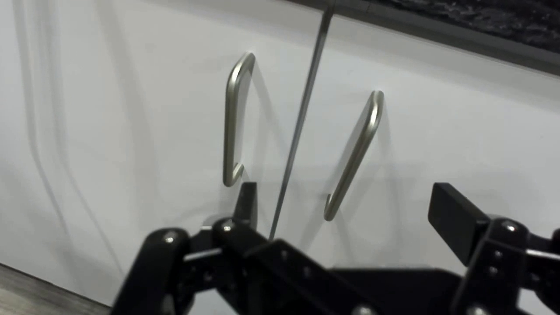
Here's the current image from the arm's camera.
Depth to point (544, 105), please. Answer in centimetres. Reply in plain English.
=> Estimated at 17.9 cm.
In terms of depth, which comes first from the camera: point (162, 19) or point (166, 262)? Reply in plain English.
=> I'd say point (166, 262).
Find the distance between point (482, 60) and the camera. Answer in centimetres. Reply in plain English.
=> Approximately 17.4 cm.
Compute the depth of point (507, 130) in camera coordinates. Answer in centimetres. Reply in plain English.
=> Looks like 19.2 cm.
what is distance of point (96, 78) to the camera
Answer in centimetres. Reply in plain English.
=> Point (96, 78) sits about 26.0 cm away.
Camera-to-point (182, 274) range? Answer in centimetres. Reply in plain English.
=> Depth: 10.0 cm.
